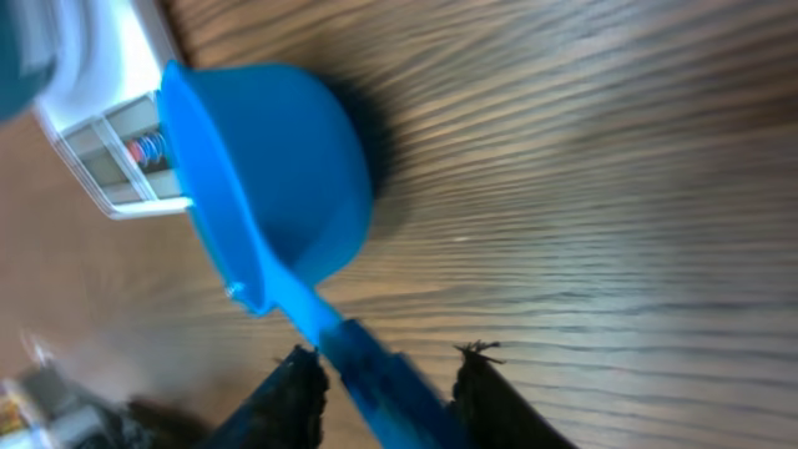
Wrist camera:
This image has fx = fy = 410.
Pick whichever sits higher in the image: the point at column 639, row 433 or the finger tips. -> the finger tips
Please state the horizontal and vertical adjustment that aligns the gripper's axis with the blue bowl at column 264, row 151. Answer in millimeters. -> left 37 millimeters, up 42 millimeters
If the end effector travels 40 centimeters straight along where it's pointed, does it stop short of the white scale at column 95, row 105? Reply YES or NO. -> NO
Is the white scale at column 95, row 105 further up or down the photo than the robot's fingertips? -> up
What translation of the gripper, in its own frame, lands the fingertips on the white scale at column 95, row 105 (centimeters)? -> left 16.8 centimeters, up 3.8 centimeters, forward 15.7 centimeters
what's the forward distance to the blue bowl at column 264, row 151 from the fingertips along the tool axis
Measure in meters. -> 0.040 meters
